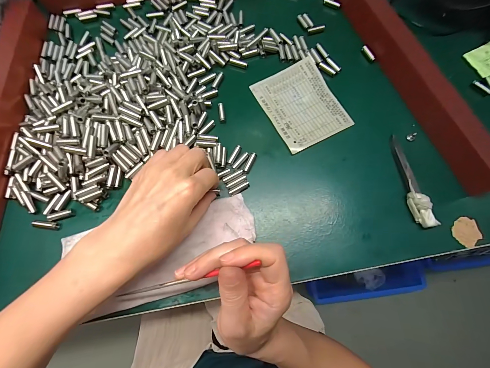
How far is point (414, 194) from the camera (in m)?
0.254
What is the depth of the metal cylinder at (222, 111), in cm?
29.5
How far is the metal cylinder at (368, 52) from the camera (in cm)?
31.6
